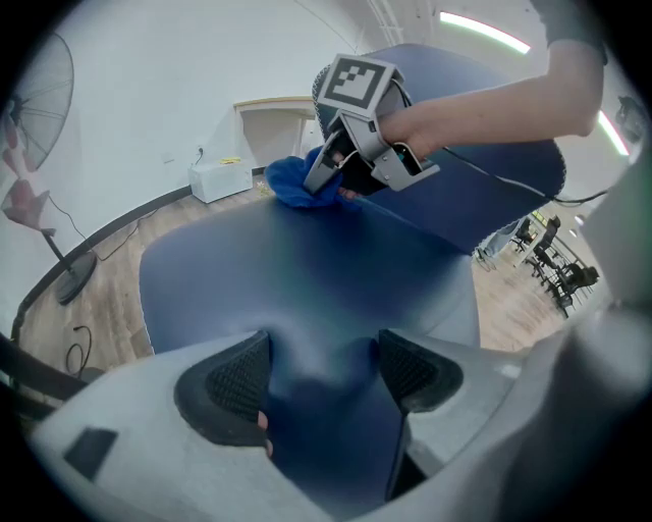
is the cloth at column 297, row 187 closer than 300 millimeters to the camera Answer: yes
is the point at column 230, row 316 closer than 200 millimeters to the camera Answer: yes
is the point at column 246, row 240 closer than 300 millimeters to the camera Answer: yes
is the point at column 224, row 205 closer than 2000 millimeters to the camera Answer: yes
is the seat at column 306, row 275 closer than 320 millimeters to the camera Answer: yes
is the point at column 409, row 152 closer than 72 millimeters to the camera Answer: no
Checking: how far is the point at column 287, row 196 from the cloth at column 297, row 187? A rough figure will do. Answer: approximately 21 millimeters
